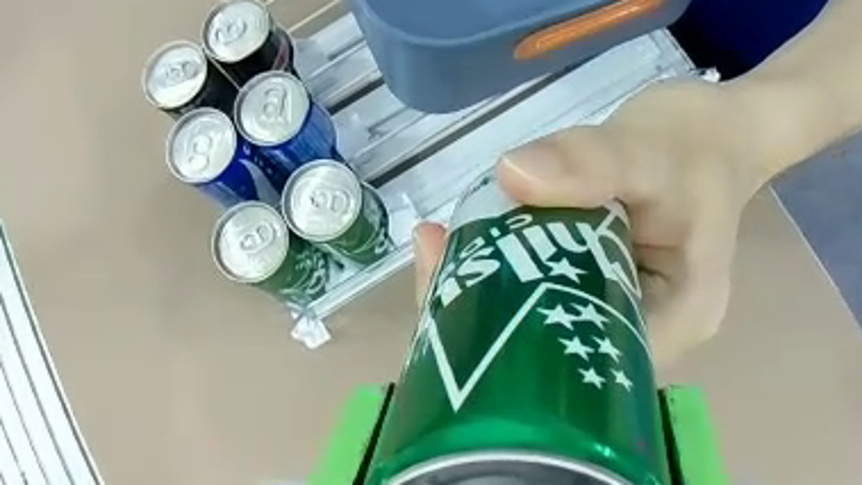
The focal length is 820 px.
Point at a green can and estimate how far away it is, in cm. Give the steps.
Pixel: (533, 365)
Opposite edges: (387, 408), (666, 461)
Size in the image = √((666 - 387)² + (461 - 408)²) = 284 px
Real size ≈ 4.2 cm
Depth = focal length · real size / size in the image = 820 · 4.2 / 284 = 12.1 cm
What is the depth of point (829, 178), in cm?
153.7
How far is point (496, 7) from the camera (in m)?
0.430
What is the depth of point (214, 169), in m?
0.511
